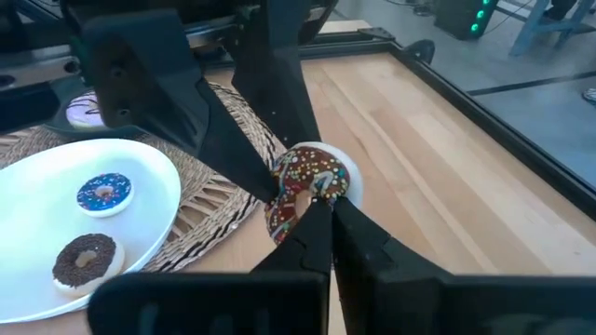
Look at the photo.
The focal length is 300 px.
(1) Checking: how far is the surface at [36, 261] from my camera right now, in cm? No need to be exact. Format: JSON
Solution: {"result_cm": 26}
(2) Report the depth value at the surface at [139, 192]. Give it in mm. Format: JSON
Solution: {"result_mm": 313}
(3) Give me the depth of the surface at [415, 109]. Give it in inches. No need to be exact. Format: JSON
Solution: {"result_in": 19}
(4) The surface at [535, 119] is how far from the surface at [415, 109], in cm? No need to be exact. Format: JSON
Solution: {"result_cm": 227}
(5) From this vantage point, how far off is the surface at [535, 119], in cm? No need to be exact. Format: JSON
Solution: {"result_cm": 214}
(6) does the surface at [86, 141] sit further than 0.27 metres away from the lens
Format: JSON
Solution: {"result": true}
